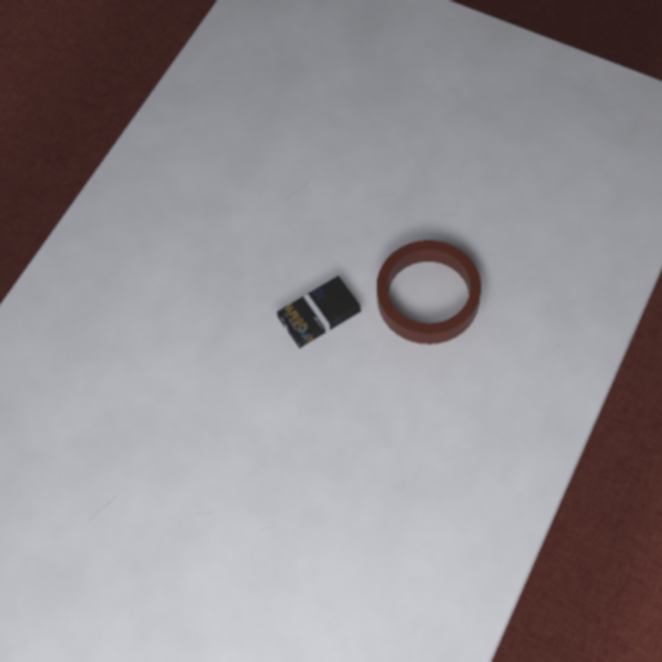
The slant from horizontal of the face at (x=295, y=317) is 0 deg.
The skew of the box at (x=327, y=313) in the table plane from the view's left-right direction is 32 deg.
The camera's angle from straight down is 25 deg.
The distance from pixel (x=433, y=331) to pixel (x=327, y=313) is 0.10 meters.
